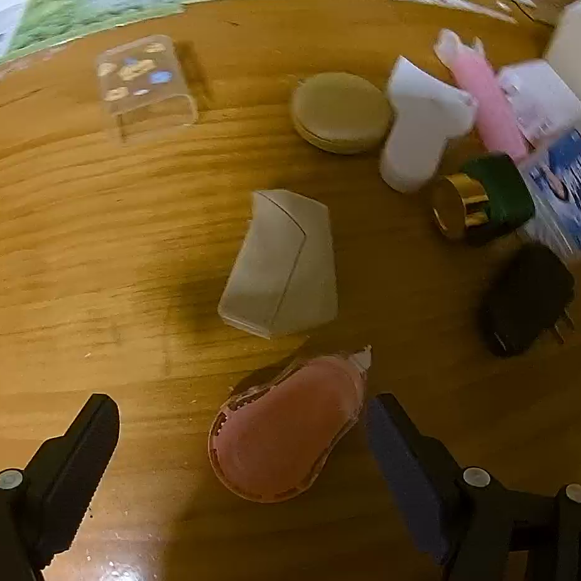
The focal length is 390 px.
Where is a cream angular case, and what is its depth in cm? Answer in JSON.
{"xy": [281, 267], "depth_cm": 15.1}
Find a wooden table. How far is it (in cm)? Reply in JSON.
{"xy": [17, 286], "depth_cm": 18.2}
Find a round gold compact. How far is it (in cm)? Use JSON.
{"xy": [341, 109], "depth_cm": 17.8}
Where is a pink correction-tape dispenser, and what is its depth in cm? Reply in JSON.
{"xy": [288, 431], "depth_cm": 14.4}
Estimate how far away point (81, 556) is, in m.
0.15
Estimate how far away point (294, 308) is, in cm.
14.8
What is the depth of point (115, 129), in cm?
20.1
